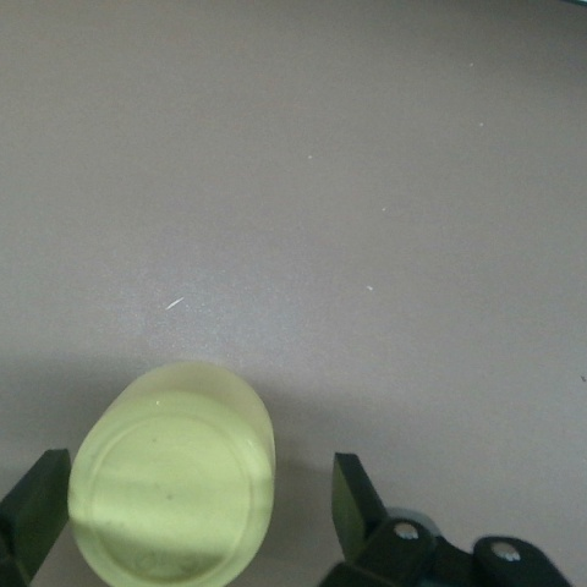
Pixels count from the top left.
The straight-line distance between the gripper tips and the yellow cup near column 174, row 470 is 0.038 m.
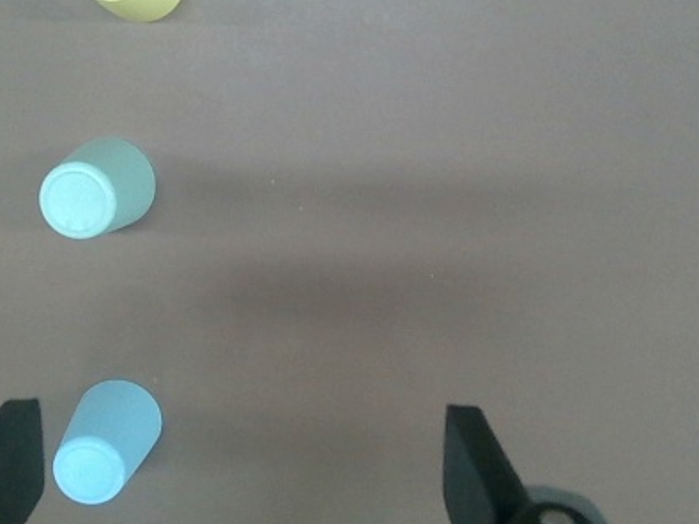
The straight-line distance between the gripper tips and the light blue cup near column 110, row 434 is 0.408 m.
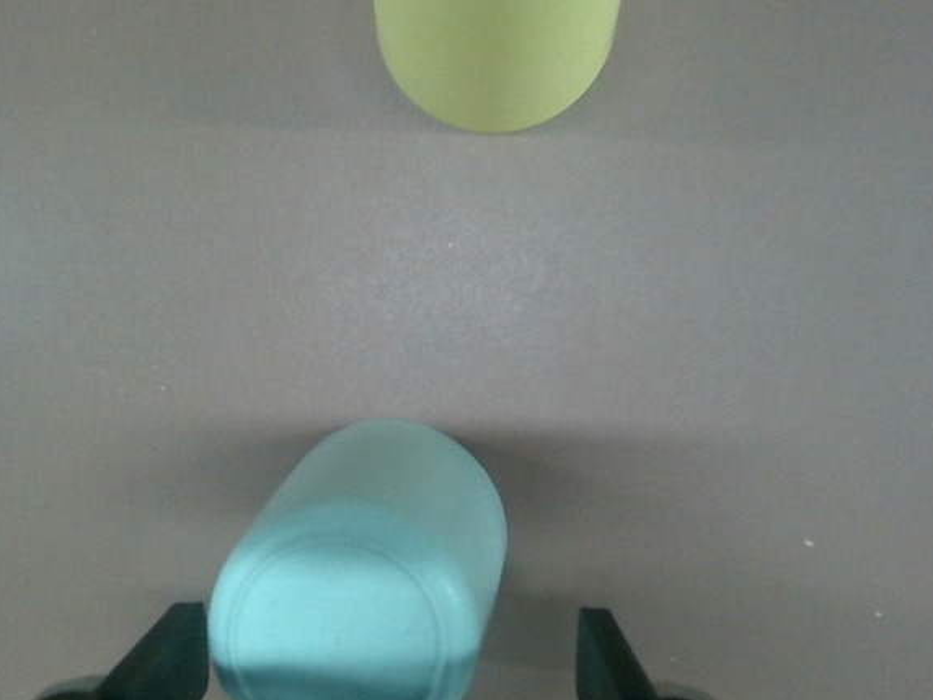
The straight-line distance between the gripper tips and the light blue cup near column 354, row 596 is 0.049 m.
